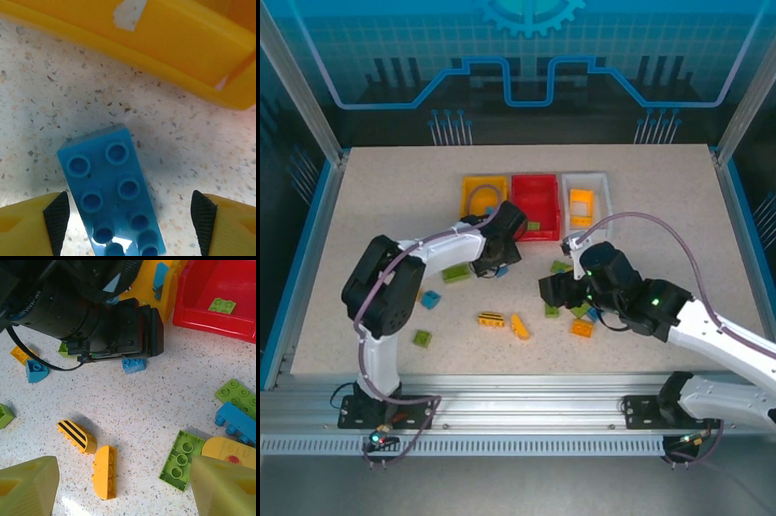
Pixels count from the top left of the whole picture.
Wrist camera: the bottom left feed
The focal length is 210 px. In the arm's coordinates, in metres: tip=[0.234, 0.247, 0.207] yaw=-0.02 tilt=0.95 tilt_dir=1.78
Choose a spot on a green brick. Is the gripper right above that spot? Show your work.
Green brick: at (222, 305)
Where the gripper would land: (170, 481)
Error right in the picture: about 0.101 m
Error up in the picture: about 0.234 m
Picture right, in the arm's axes = (cos(yaw), sin(yaw)) = (cos(-0.02), sin(-0.02)) = (1.000, -0.020)
Picture up, in the arm's axes = (-sin(yaw), cos(yaw)) = (0.020, 1.000)
Move = error right * picture right + error up * picture up = 0.101 * (1.000, -0.020) + 0.234 * (0.020, 1.000) = (0.106, 0.232) m
Target = tip + move = (0.234, 0.247) + (0.106, 0.232) = (0.340, 0.479) m
Length of the move = sqrt(0.106^2 + 0.232^2) = 0.255 m
Lined up (within 0.02 m)? 0.255 >= 0.02, so no
